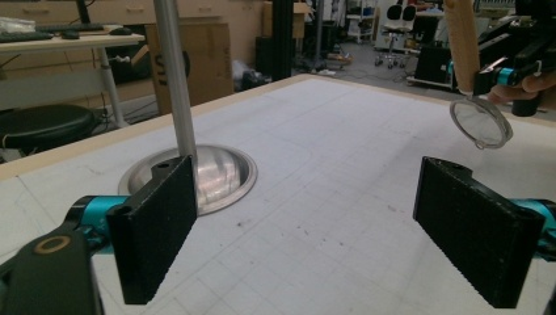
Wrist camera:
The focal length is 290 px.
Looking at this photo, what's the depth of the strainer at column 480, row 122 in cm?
31.3 cm

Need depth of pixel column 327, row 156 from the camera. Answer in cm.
36.8 cm

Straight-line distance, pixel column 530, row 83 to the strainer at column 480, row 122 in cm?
5.5 cm

